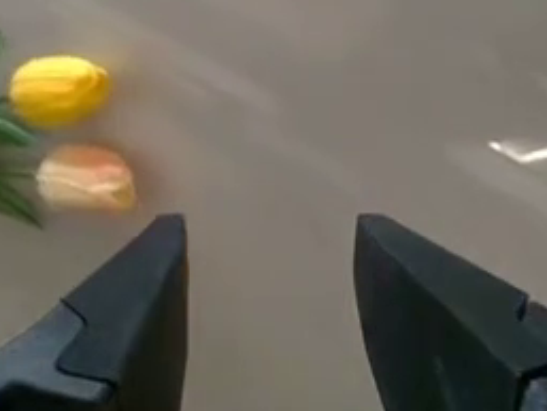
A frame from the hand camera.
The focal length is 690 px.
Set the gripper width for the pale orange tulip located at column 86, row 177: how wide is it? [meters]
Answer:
Somewhere near 0.029 metres.
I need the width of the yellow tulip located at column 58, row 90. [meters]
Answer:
About 0.033 metres, judging by the image.
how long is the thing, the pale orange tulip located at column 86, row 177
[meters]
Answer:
I'd put the pale orange tulip located at column 86, row 177 at 0.048 metres.
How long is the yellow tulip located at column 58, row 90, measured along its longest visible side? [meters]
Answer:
That's around 0.047 metres.
